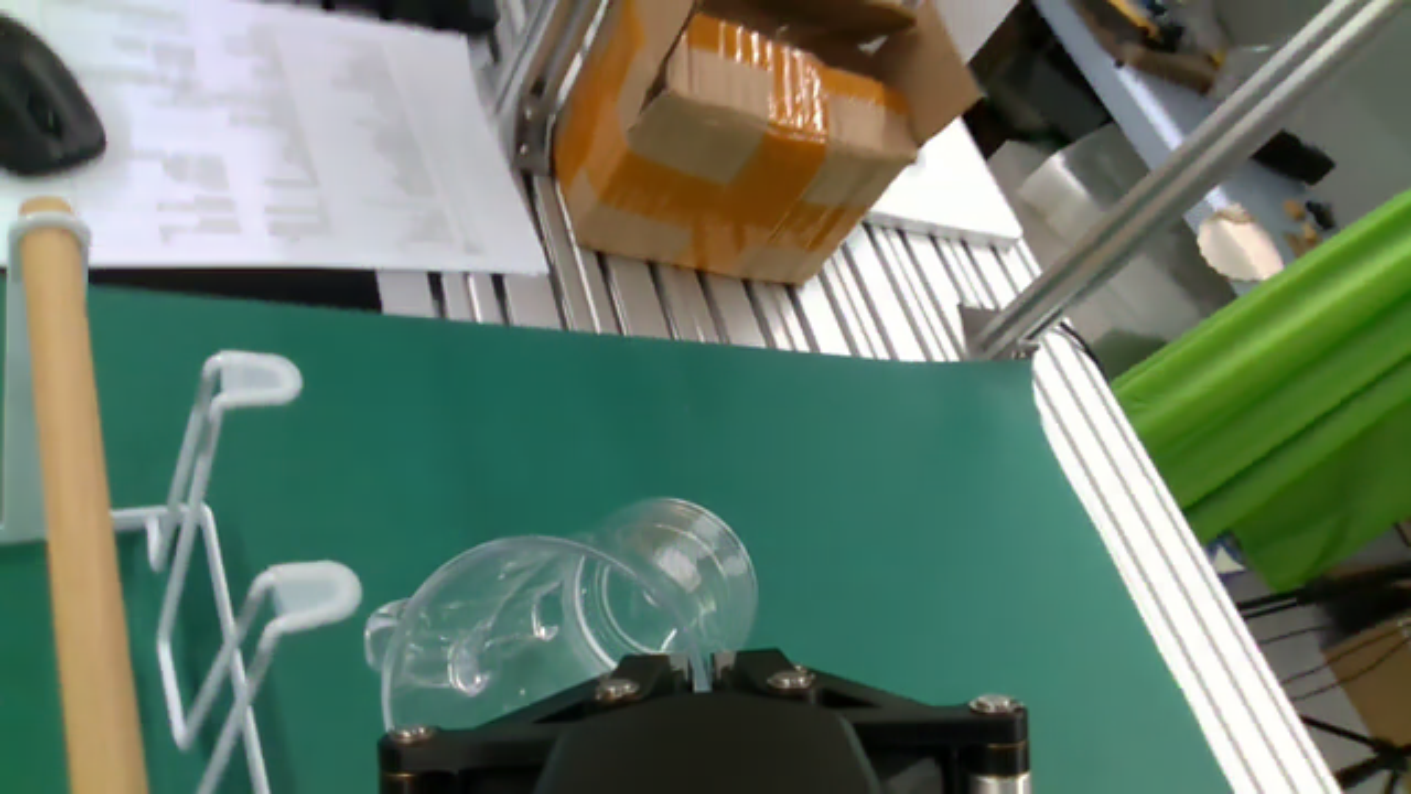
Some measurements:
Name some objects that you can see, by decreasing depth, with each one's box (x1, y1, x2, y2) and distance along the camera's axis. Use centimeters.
1. green cloth: [1113, 192, 1411, 589]; 146.5 cm
2. metal pole: [970, 0, 1404, 360]; 67.4 cm
3. green cloth: [0, 289, 1228, 794]; 67.2 cm
4. cardboard box: [556, 0, 979, 282]; 61.4 cm
5. white paper sheet: [0, 0, 547, 273]; 58.4 cm
6. black computer mouse: [0, 13, 106, 176]; 49.6 cm
7. white wire rack: [0, 214, 362, 794]; 28.2 cm
8. wooden stick: [20, 229, 148, 794]; 21.9 cm

